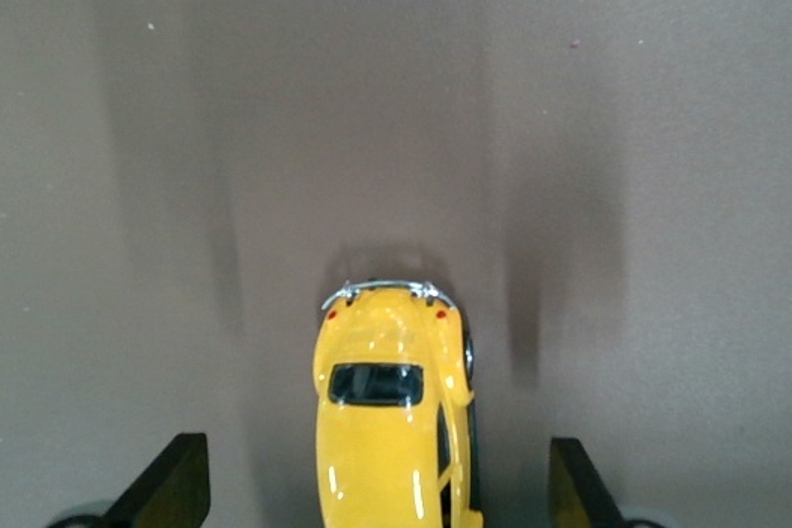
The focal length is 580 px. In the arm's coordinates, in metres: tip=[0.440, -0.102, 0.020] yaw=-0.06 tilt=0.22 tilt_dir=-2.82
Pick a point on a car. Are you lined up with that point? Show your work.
Car: pixel (397, 470)
Going straight down, the gripper lands at: (384, 450)
Gap right in the picture ≈ 0.006 m
Gap up in the picture ≈ -0.001 m
Picture right, in the arm's axes = (cos(yaw), sin(yaw)) = (cos(-0.06), sin(-0.06)) = (0.998, -0.060)
Picture up, in the arm's axes = (-sin(yaw), cos(yaw)) = (0.060, 0.998)
Move = gap right × picture right + gap up × picture up = 0.006 × (0.998, -0.060) + (-0.001) × (0.060, 0.998) = (0.006, -0.001) m
Target = tip + move = (0.440, -0.102) + (0.006, -0.001) = (0.446, -0.103) m
Distance to move = √(0.006² + (-0.001)²) = 0.006 m
Lined up (within 0.02 m)? 0.006 < 0.02, so yes
